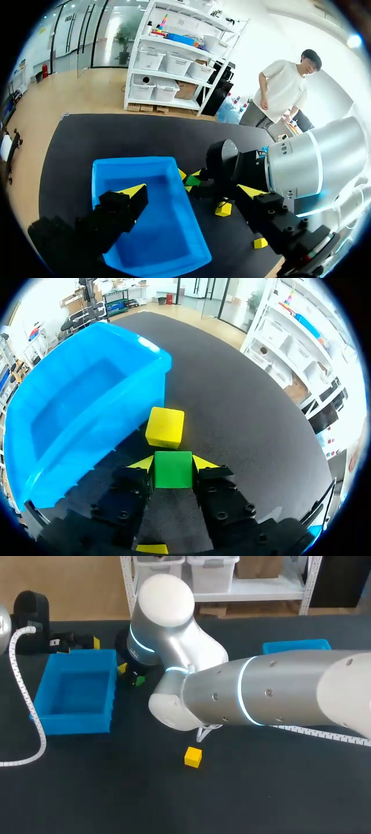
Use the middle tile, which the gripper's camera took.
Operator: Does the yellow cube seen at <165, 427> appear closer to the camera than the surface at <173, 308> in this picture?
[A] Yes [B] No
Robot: A
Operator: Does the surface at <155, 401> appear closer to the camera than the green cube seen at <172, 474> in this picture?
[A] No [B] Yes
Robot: A
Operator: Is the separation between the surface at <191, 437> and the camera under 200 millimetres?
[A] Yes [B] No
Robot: A
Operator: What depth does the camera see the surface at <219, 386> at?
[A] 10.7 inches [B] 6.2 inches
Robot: B
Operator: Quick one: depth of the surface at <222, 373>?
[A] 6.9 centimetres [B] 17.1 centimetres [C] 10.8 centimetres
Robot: B
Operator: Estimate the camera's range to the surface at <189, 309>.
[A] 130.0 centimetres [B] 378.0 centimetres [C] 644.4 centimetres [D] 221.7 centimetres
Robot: D
